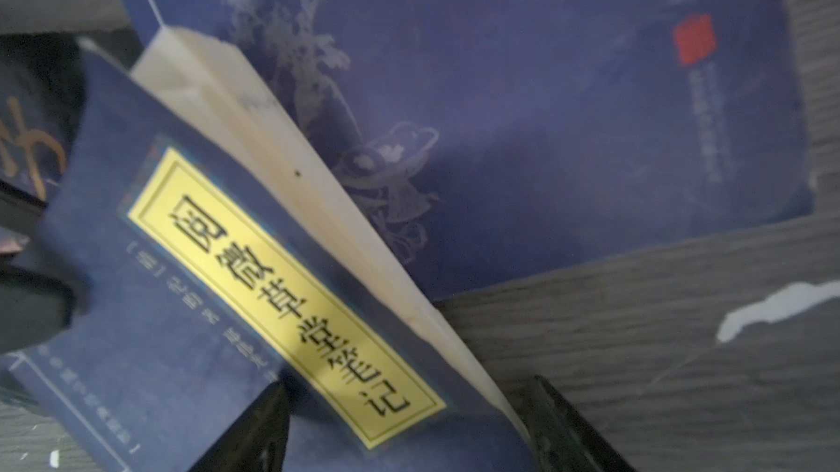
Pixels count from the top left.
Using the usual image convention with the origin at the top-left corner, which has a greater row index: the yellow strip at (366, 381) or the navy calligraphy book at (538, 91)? the yellow strip
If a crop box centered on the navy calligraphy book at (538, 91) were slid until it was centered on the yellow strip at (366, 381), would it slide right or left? left
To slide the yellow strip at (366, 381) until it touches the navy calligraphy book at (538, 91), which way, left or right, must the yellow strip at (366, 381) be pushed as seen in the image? right
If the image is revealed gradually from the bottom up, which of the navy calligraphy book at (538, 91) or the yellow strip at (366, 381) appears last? the navy calligraphy book
